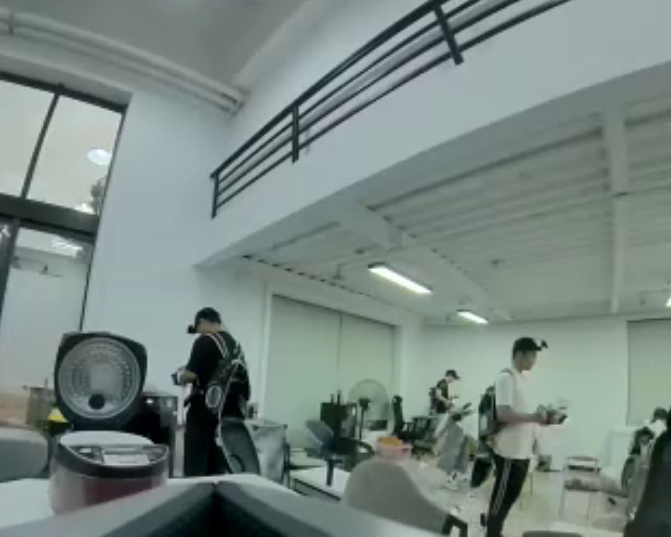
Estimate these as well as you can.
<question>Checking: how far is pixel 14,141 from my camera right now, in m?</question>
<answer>approx. 2.535 meters</answer>
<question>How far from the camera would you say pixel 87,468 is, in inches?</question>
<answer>approx. 15.3 inches</answer>
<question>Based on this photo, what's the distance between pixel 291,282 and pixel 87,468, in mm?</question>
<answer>approx. 4378 millimeters</answer>
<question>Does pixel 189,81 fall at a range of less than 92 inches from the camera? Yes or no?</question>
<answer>no</answer>
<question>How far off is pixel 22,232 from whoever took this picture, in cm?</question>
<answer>approx. 247.6 centimeters</answer>
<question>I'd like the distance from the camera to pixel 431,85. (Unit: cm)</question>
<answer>approx. 194.7 centimeters</answer>
